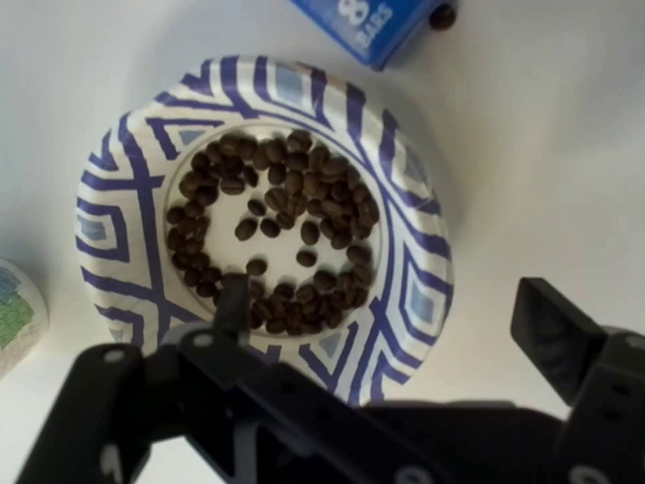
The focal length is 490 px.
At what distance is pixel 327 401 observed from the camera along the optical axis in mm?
88

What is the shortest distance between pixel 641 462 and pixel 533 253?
127 mm

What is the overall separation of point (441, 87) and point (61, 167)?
0.562 feet

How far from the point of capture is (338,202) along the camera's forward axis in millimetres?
197

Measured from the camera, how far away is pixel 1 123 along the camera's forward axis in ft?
0.73

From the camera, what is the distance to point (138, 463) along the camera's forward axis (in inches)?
4.15

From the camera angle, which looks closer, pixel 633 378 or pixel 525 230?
pixel 633 378

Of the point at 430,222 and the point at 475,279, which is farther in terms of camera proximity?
the point at 475,279

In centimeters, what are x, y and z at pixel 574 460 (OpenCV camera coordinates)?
(3.6, 3.2, 7.4)

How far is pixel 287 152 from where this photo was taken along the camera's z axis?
0.20 m

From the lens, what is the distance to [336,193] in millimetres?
196

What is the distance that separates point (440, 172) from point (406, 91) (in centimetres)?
3.3

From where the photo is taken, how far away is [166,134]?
0.18 meters

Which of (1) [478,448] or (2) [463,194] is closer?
(1) [478,448]

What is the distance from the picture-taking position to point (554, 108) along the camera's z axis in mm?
177

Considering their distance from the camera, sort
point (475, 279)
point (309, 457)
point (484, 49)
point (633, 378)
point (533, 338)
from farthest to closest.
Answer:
point (475, 279)
point (484, 49)
point (533, 338)
point (633, 378)
point (309, 457)

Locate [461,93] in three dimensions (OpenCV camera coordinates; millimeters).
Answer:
(49, -53, 181)

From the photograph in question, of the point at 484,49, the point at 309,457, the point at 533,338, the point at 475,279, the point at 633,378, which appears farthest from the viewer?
the point at 475,279

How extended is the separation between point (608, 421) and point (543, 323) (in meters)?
0.06

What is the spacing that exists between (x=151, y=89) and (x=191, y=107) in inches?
1.85

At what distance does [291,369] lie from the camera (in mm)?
97

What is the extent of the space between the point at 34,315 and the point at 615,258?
0.862 ft

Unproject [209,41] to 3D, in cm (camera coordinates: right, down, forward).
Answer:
(-4.4, -7.9, 19.1)
